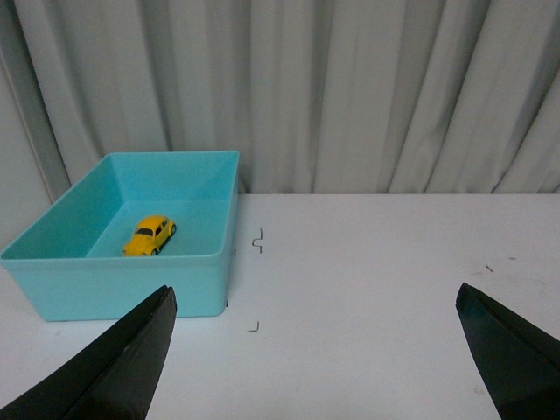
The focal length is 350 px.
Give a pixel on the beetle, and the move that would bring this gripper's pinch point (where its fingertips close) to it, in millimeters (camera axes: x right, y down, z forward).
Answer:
(150, 234), offset (-192, 7, 391)

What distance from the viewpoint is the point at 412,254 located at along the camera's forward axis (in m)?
0.541

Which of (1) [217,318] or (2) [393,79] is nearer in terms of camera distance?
(1) [217,318]

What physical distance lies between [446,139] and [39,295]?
0.645 meters

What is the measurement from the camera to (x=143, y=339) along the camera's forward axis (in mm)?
80

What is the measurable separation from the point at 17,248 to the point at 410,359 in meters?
0.462

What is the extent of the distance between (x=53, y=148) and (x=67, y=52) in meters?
0.160

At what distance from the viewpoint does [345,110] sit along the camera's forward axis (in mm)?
573

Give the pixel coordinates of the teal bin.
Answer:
[206,171]

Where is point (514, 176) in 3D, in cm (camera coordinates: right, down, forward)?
(44.3, -7.3, 65.5)

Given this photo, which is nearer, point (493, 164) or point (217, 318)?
point (217, 318)

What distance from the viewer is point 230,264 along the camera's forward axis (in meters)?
0.508

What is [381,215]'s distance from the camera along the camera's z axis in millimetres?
647

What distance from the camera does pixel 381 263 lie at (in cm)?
51.8

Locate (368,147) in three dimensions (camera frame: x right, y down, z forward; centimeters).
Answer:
(15.6, -11.8, 61.0)

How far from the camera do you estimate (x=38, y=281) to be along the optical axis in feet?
1.225

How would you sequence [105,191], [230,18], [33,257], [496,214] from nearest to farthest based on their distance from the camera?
[33,257] → [230,18] → [105,191] → [496,214]

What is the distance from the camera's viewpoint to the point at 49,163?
0.582 metres

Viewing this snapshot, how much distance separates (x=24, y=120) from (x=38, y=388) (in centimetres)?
60.9
